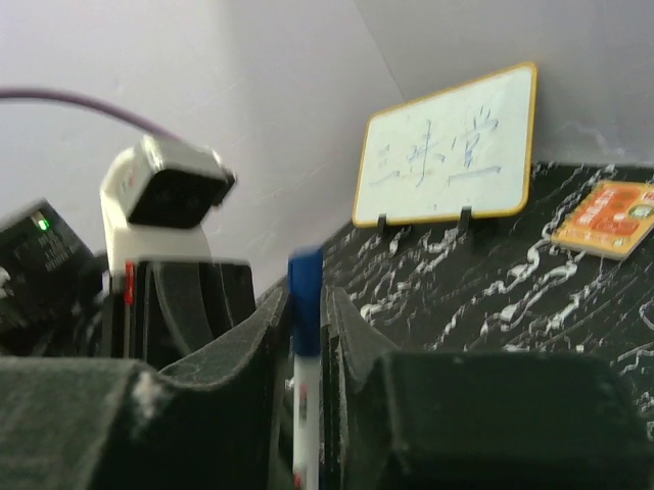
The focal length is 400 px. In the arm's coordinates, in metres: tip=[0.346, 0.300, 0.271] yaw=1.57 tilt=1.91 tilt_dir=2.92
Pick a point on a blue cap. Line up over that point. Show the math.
Blue cap: at (305, 264)
Where the gripper would land: (305, 293)
Offset right in the image ≈ 0.006 m
Offset up in the image ≈ 0.000 m
Image right, in the arm's axes = (cos(yaw), sin(yaw)) = (cos(1.57), sin(1.57)) = (0.001, 1.000)
Image up, in the arm's axes = (-sin(yaw), cos(yaw)) = (-1.000, 0.001)
Move = offset right × image right + offset up × image up = 0.006 × (0.001, 1.000) + 0.000 × (-1.000, 0.001) = (0.000, 0.006) m
Target = tip + move = (0.346, 0.300) + (0.000, 0.006) = (0.346, 0.306) m
Distance to move = √(0.000² + 0.006²) = 0.006 m
Lined up before the move (within 0.02 m)? 0.006 < 0.02, so yes
